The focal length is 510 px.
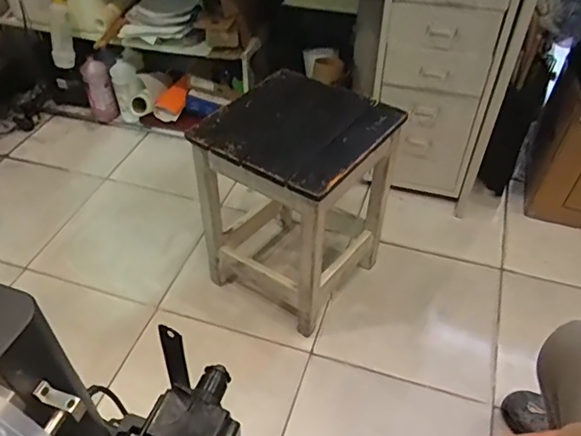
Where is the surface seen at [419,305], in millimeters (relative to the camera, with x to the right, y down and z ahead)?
(342, 234, 1367)

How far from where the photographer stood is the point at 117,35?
5.031 feet

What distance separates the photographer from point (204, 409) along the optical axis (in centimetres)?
52.9

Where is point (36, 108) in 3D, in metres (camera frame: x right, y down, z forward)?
(-0.917, -0.393, 1.834)

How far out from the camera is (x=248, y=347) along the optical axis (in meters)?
1.16

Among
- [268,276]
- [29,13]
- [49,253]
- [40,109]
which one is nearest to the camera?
[268,276]

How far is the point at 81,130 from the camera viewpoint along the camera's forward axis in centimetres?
179.9

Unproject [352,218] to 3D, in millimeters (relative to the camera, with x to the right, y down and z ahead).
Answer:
(154, 2, 1298)

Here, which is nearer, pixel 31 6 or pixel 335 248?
pixel 335 248

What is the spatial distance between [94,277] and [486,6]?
1.10 meters

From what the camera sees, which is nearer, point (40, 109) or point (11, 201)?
point (11, 201)

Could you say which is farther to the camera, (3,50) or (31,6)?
(3,50)

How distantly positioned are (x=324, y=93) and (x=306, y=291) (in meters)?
0.41

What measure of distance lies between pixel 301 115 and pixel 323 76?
478 mm

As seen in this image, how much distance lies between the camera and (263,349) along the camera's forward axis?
115.4cm

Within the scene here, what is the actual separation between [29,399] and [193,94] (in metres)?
1.41

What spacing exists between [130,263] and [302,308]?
18.46 inches

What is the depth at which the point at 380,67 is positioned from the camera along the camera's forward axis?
134.8 centimetres

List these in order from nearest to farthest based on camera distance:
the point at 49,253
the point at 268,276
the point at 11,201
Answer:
the point at 268,276, the point at 49,253, the point at 11,201

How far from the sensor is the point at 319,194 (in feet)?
2.85

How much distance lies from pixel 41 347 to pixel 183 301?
78.4cm

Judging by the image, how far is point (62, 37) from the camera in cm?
158.5

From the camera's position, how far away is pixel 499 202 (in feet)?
5.09
